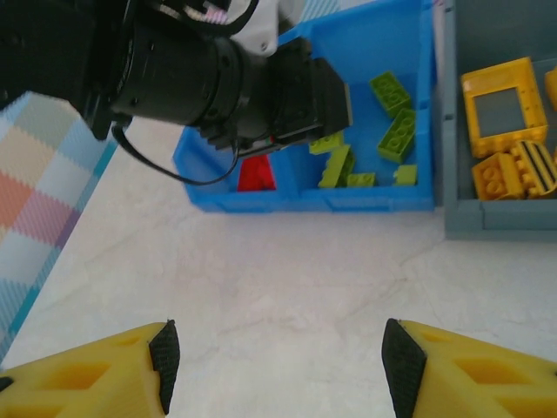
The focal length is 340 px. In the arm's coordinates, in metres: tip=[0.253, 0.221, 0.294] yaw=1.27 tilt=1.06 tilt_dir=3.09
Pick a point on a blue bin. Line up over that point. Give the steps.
Blue bin: at (374, 38)
Where the gripper would land: (408, 394)
Error right in the picture ≈ 0.049 m (as if seen from straight overhead; perspective puts the point's pixel left of the landing spot)
Error up in the picture ≈ 0.395 m
Picture right, in the arm's axes = (cos(yaw), sin(yaw)) = (cos(1.27), sin(1.27)) = (0.296, 0.955)
Picture up, in the arm's axes = (-sin(yaw), cos(yaw)) = (-0.955, 0.296)
Move = error right · picture right + error up · picture up = 0.049 · (0.296, 0.955) + 0.395 · (-0.955, 0.296) = (-0.363, 0.164) m
Target = tip + move = (0.253, 0.221) + (-0.363, 0.164) = (-0.110, 0.385) m
Distance to move = √((-0.363)² + 0.164²) = 0.398 m
Lined up to begin with (within 0.02 m)? 0.398 ≥ 0.02, so no
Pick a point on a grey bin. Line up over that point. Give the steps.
Grey bin: at (488, 32)
Where the gripper would land: (408, 394)
Error right in the picture ≈ 0.165 m
Error up in the picture ≈ 0.346 m
Picture right, in the arm's axes = (cos(yaw), sin(yaw)) = (cos(1.27), sin(1.27)) = (0.296, 0.955)
Picture up, in the arm's axes = (-sin(yaw), cos(yaw)) = (-0.955, 0.296)
Move = error right · picture right + error up · picture up = 0.165 · (0.296, 0.955) + 0.346 · (-0.955, 0.296) = (-0.282, 0.260) m
Target = tip + move = (0.253, 0.221) + (-0.282, 0.260) = (-0.029, 0.481) m
Distance to move = √((-0.282)² + 0.260²) = 0.384 m
Lined up to begin with (within 0.02 m)? 0.384 ≥ 0.02, so no
